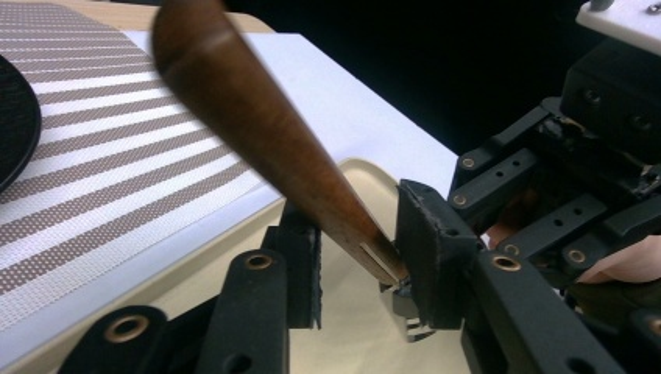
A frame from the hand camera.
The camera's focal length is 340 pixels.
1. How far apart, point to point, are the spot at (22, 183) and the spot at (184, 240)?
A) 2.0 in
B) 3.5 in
B
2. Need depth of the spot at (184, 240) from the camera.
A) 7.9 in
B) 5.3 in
A
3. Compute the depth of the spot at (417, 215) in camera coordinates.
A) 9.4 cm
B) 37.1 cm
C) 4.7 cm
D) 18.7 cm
A
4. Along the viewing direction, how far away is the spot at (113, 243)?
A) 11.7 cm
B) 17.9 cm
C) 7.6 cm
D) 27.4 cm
B
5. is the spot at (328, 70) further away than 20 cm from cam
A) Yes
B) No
A
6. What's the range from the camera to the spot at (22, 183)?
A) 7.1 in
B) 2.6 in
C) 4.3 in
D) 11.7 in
A
